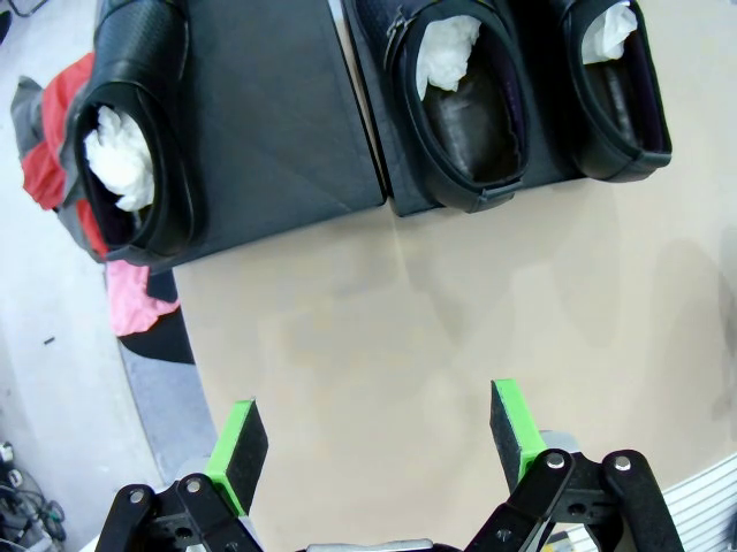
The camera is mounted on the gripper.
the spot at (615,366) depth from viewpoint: 37 cm
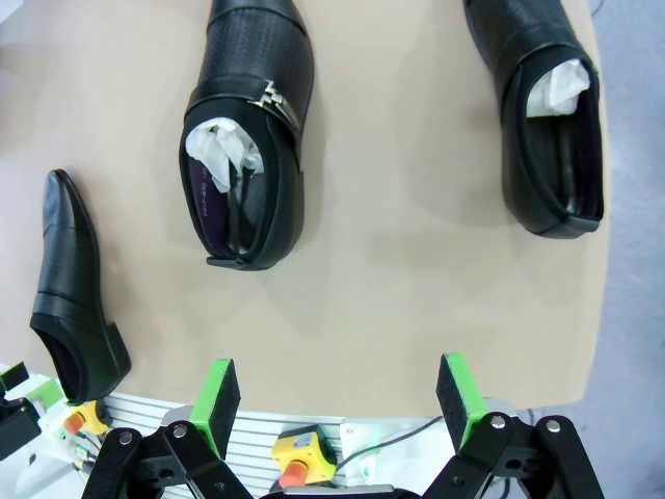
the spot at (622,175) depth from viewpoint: 102 cm
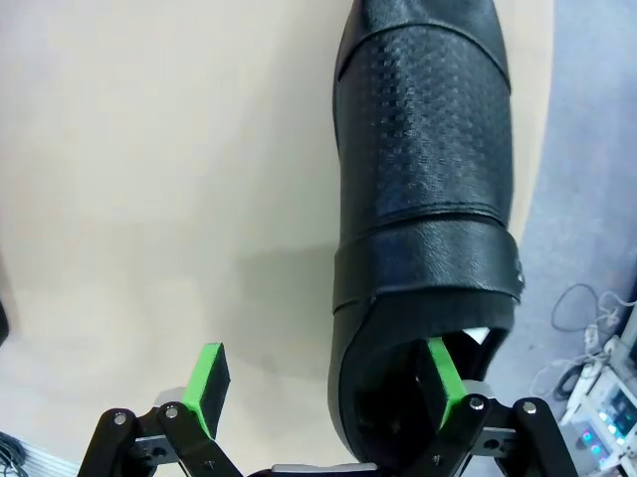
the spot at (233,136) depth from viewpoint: 18 cm
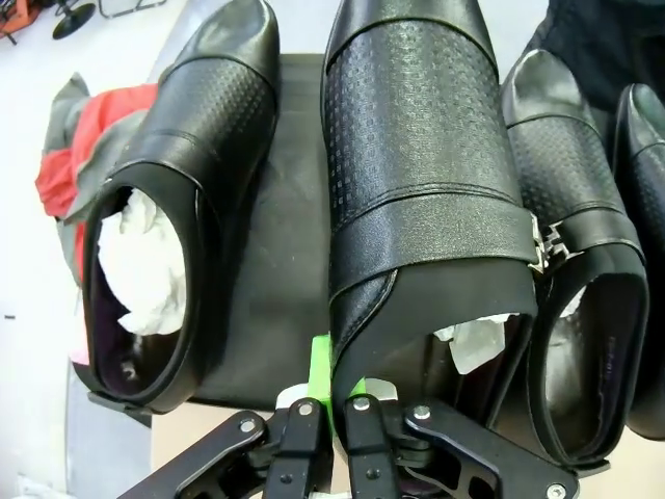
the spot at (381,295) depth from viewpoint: 10 cm
